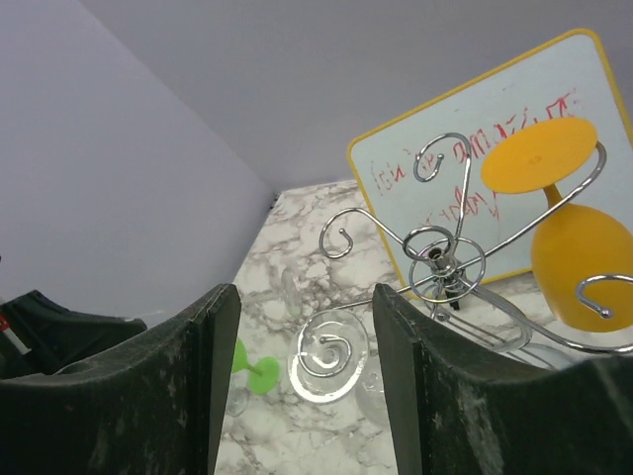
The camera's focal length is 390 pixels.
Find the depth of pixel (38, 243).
Roughly 73.1 cm
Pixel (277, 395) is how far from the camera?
Roughly 71.0 cm
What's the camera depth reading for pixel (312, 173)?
Roughly 102.3 cm
